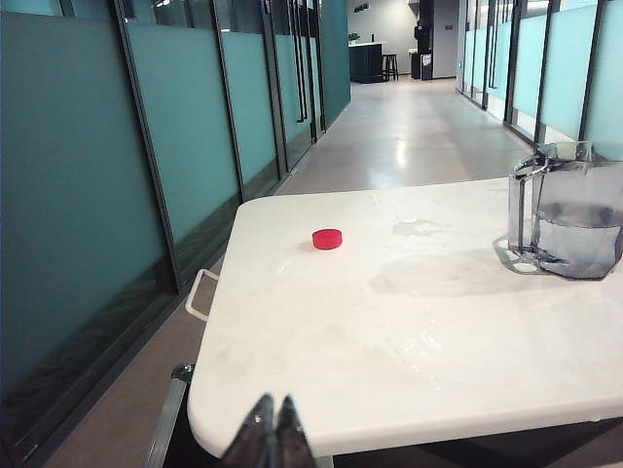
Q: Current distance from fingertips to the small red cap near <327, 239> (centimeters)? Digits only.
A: 38.4
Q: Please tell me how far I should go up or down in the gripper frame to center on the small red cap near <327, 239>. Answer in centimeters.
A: down 15.6
